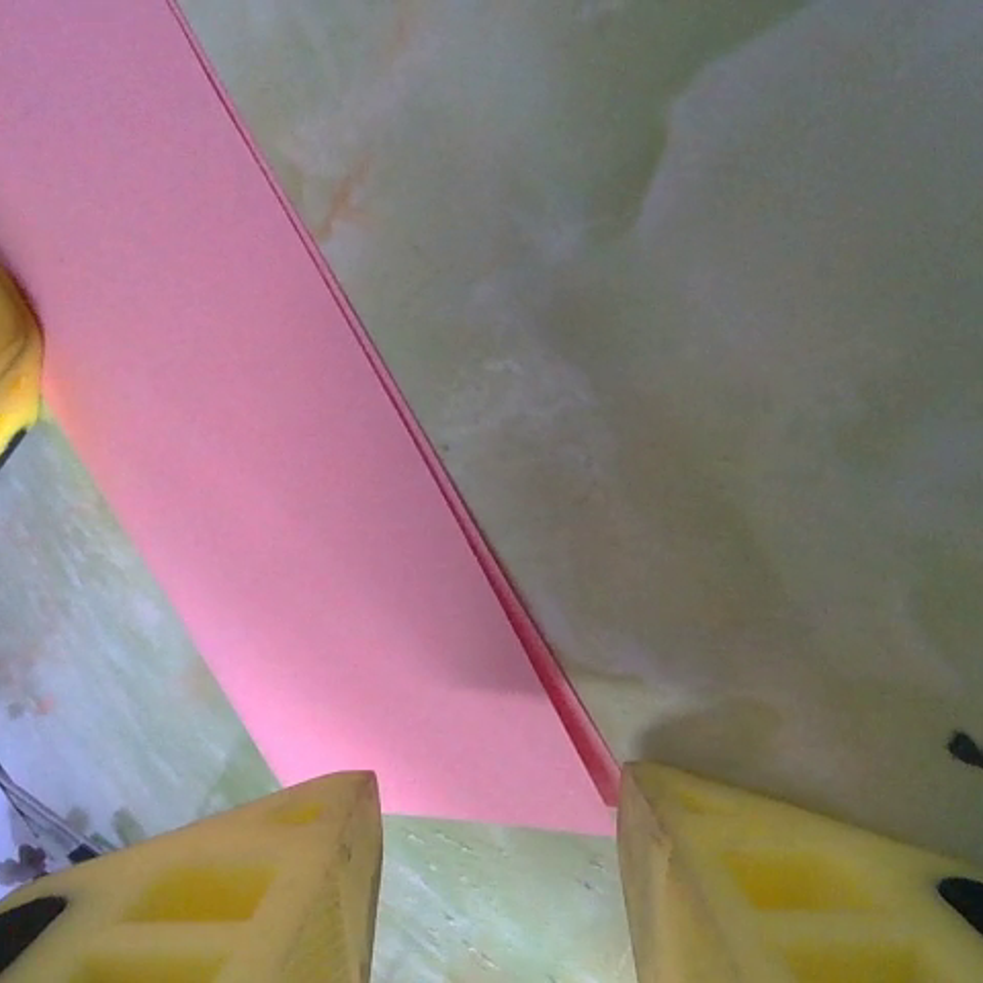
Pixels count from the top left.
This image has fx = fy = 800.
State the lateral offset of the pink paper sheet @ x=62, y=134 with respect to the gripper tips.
5.9 cm to the left.
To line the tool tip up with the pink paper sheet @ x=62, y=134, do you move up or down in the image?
Up.
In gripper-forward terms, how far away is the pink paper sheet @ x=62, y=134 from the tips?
Roughly 4.7 cm.
